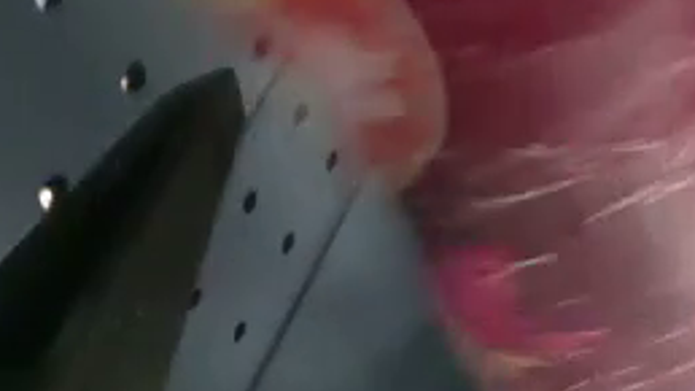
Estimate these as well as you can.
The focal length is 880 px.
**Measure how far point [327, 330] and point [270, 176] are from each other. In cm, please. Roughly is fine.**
approximately 5cm

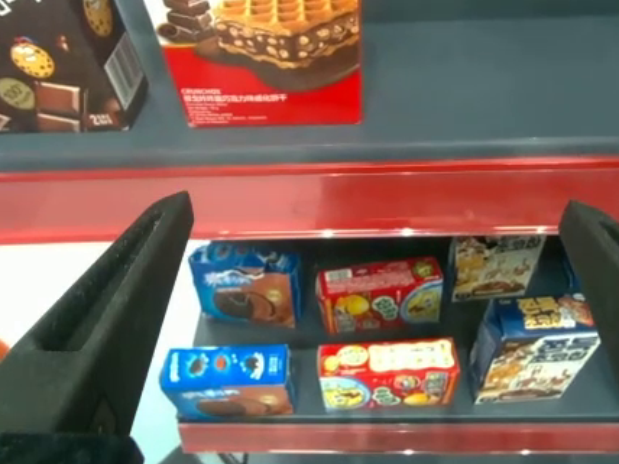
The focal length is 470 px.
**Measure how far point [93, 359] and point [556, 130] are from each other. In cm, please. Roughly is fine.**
approximately 23cm

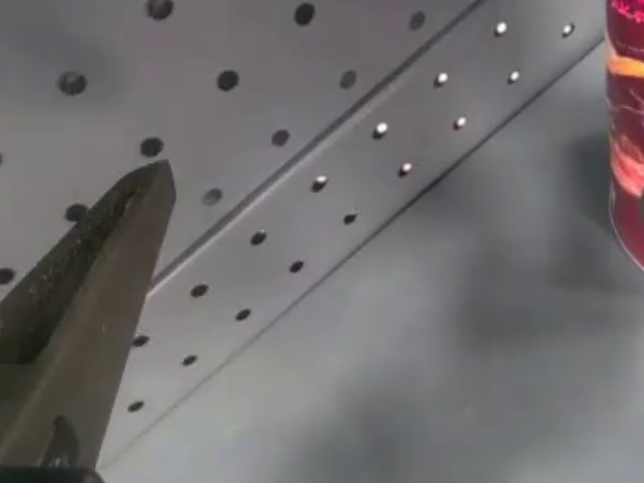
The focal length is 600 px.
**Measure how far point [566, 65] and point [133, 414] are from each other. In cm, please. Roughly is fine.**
approximately 19cm

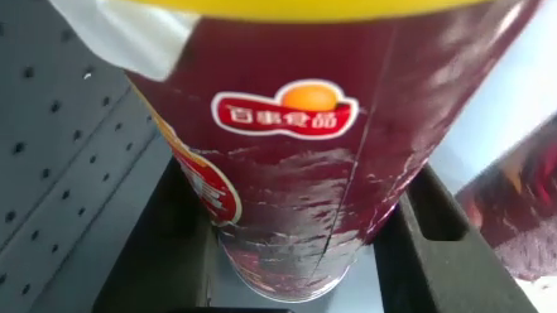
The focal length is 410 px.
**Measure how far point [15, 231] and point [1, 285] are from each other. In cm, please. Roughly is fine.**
approximately 3cm

